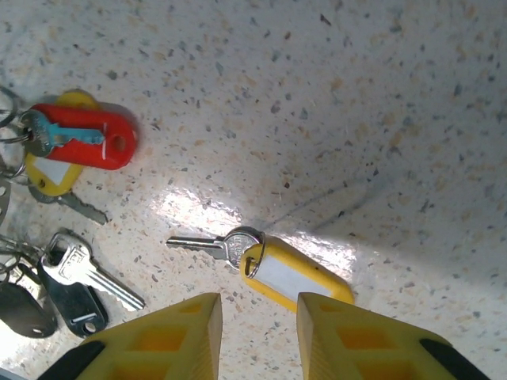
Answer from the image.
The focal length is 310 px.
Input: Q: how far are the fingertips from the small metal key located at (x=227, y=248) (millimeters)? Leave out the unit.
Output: 37
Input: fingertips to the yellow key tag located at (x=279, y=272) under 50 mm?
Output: Yes.
